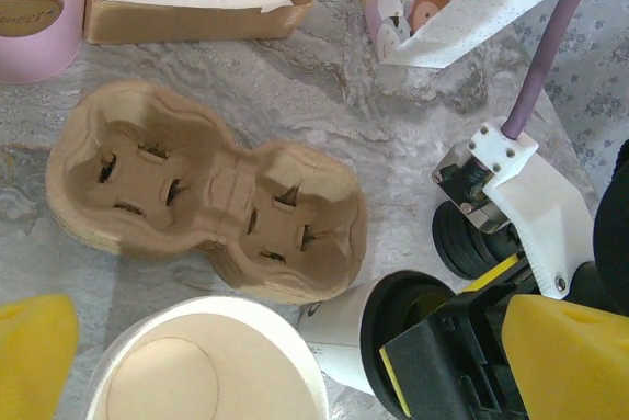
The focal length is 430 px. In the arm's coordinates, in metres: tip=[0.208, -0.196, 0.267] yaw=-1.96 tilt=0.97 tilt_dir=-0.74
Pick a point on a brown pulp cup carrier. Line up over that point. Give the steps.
Brown pulp cup carrier: at (152, 181)
Going straight down, the gripper lands at: (148, 342)
Error right in the picture ≈ -0.005 m
Error up in the picture ≈ 0.107 m
Picture right, in the arm's axes = (cos(yaw), sin(yaw)) = (cos(-1.96), sin(-1.96)) = (-0.379, -0.925)
Picture up, in the arm's axes = (-sin(yaw), cos(yaw)) = (0.925, -0.379)
Move = error right × picture right + error up × picture up = -0.005 × (-0.379, -0.925) + 0.107 × (0.925, -0.379) = (0.101, -0.036) m
Goal = tip + move = (0.208, -0.196) + (0.101, -0.036) = (0.309, -0.232) m
Length of the move = √(0.101² + (-0.036)²) = 0.107 m
Lined up before moving (within 0.02 m)? 0.107 ≥ 0.02, so no
